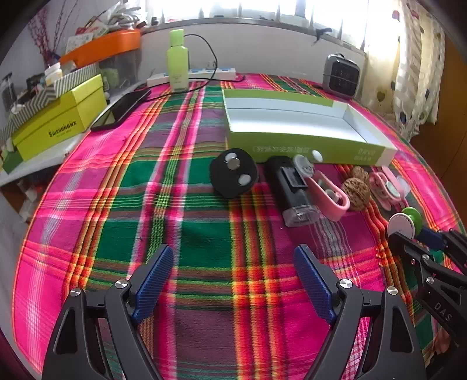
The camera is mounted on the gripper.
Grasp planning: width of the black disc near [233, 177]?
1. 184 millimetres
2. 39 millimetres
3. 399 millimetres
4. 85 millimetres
2.
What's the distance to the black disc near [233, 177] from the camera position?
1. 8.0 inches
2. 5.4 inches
2.
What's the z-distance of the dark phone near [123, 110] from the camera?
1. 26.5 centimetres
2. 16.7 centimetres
1.
